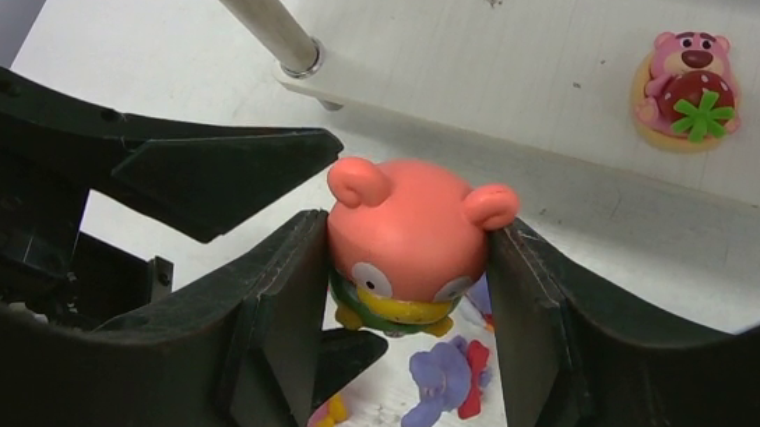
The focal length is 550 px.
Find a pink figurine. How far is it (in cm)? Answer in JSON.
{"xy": [408, 222], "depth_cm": 12.3}
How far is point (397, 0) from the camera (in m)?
0.367
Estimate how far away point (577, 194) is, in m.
0.363
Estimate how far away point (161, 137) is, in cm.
18.5
